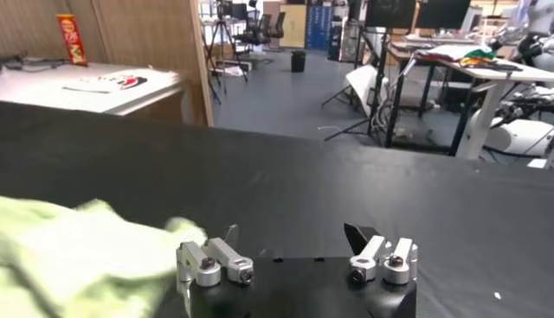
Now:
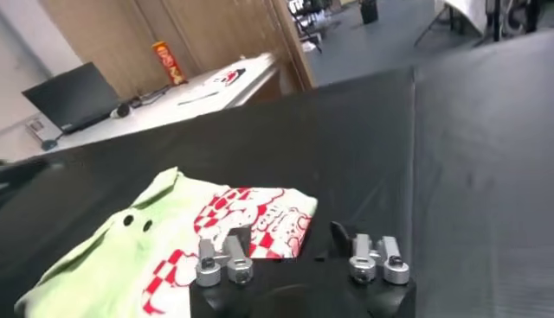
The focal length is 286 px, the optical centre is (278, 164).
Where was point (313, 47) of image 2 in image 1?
[241, 73]
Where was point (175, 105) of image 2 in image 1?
[59, 87]
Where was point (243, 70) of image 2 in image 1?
[145, 80]
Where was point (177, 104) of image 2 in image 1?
[62, 88]
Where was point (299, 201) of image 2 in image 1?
[101, 216]
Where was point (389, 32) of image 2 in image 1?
[306, 87]
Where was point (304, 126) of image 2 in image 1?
[155, 155]
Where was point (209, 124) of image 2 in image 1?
[81, 123]
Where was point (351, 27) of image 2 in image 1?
[280, 69]
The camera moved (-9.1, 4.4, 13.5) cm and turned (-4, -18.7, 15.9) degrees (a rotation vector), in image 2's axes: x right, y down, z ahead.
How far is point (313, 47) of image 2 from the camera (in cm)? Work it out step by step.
Same point in image 1: (241, 73)
Lens distortion: small
Corrected for the turn = (241, 73) rotated by (4, 18.7, -15.9) degrees = (307, 52)
Disparity in x = 307 - 313 = -6 px, too small to triangulate
Depth by eye ≈ 458.9 cm
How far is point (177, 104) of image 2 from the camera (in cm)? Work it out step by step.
Same point in image 1: (62, 88)
Lens distortion: small
Corrected for the turn = (62, 88) rotated by (4, 18.7, -15.9) degrees = (168, 122)
Disparity in y = 122 - 104 = 18 px
Pixels from centre = 122 - 164 = -42 px
Depth = (focal length · move down - pixels from centre · move ahead) / disparity = (286 · 4.4 - (-42) · 13.5) / 18 = (1258.4 - (-567)) / 18 = 1825.4 / 18 = 101.4 cm
